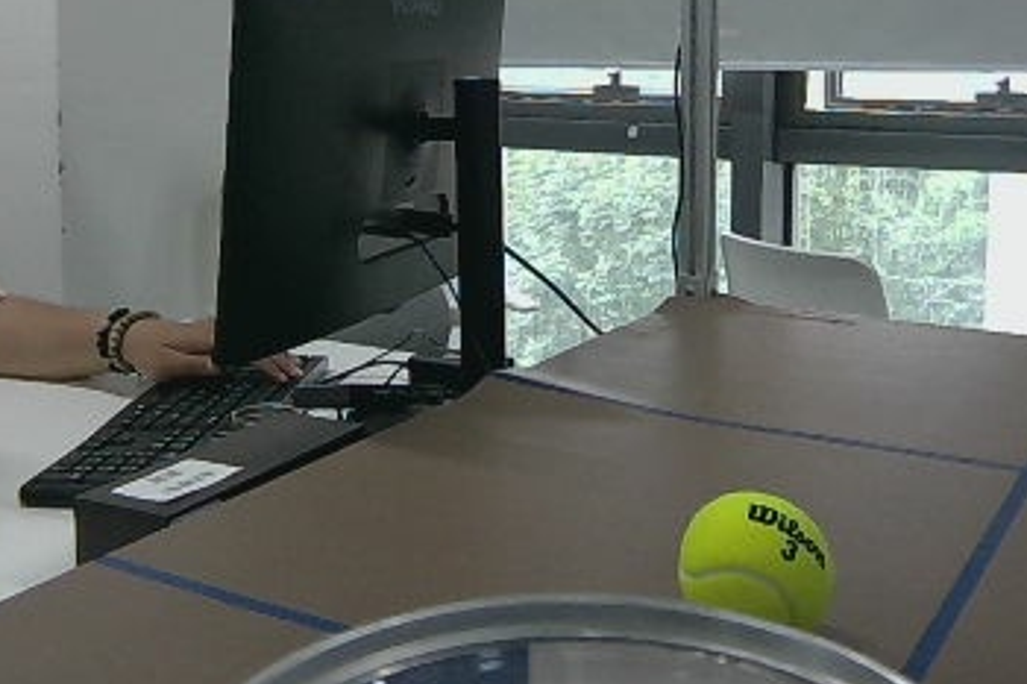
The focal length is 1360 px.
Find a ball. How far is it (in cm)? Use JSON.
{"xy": [755, 556], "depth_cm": 59.1}
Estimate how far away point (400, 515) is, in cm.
77.2
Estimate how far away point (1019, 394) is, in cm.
102.8
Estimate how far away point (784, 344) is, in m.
1.180
